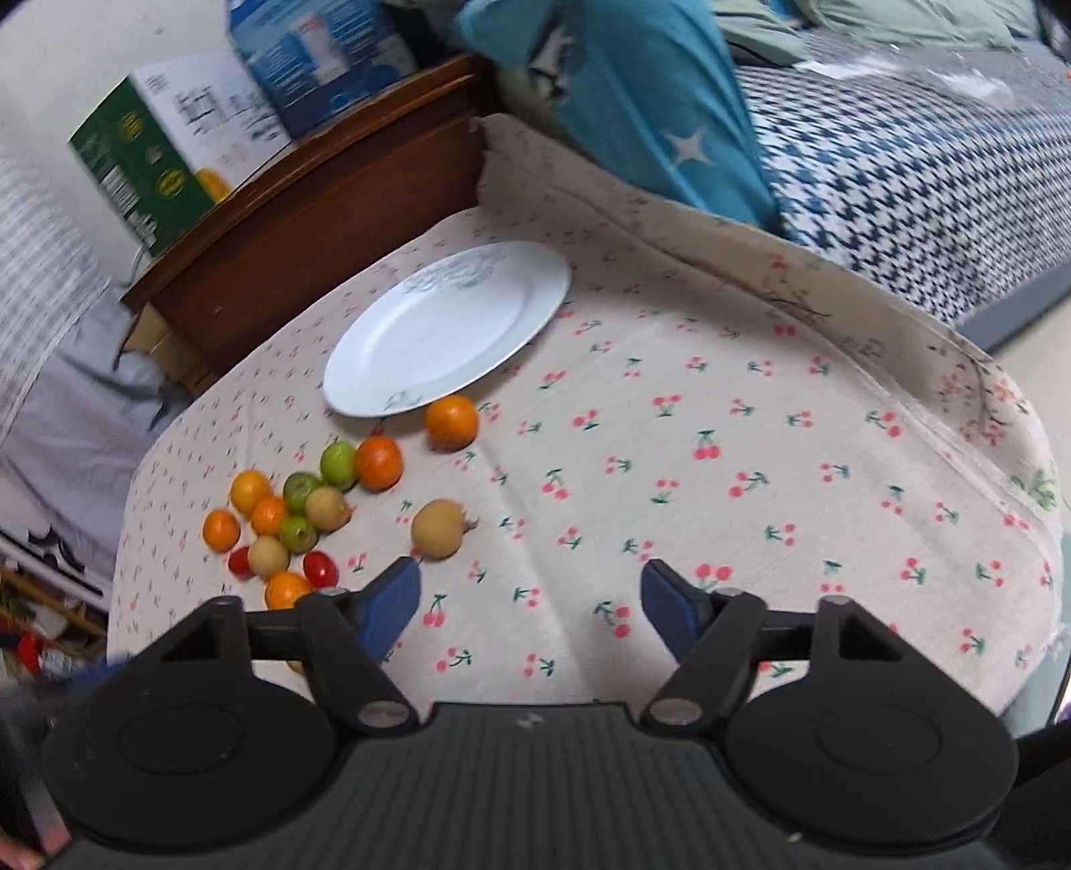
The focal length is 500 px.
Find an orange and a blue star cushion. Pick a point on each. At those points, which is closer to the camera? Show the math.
Orange: at (452, 421), depth ≈ 27.8 cm
Blue star cushion: at (637, 77), depth ≈ 19.2 cm
Depths: 19.2 < 27.8
Closer: blue star cushion
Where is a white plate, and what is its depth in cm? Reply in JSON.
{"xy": [466, 312], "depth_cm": 36.9}
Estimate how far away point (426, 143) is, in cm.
43.6
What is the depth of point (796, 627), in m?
0.080
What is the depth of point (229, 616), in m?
0.077
